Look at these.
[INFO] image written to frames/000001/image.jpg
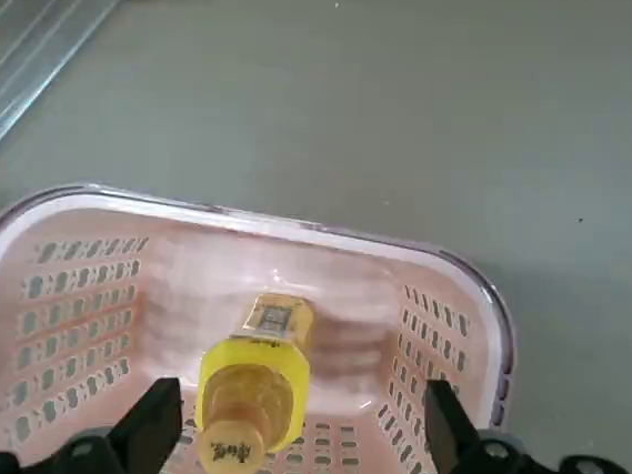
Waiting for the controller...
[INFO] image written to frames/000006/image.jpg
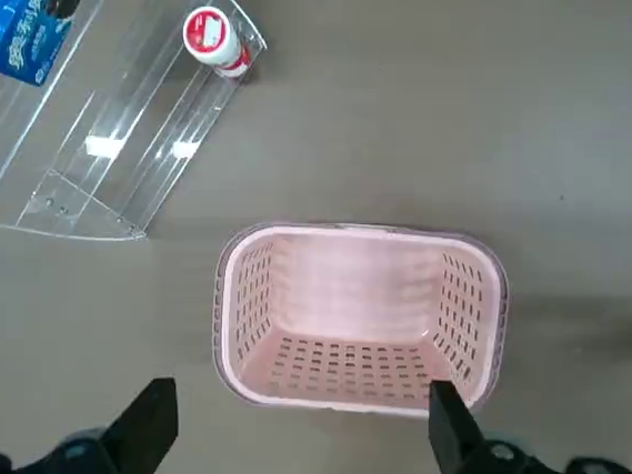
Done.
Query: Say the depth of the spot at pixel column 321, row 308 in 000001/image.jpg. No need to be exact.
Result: 399 mm
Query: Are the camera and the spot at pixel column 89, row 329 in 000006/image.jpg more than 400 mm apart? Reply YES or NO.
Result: YES
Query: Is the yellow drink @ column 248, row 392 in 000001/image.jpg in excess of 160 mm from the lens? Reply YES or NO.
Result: YES
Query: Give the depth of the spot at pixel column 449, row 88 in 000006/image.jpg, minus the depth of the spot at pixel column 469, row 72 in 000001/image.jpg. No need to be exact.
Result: 180 mm
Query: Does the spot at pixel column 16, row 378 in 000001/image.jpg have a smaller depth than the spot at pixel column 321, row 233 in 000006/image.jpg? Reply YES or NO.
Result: YES
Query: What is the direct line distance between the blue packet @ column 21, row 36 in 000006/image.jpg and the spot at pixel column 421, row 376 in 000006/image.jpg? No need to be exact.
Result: 526 mm
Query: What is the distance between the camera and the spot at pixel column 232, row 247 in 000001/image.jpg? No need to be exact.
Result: 395 mm
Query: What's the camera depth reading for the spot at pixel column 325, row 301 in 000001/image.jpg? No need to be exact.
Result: 399 mm
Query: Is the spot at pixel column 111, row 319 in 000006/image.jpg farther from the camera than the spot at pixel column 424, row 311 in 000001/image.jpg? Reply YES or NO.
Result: YES
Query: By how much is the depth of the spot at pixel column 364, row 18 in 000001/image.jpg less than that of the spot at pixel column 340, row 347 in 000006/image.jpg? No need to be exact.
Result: 203 mm
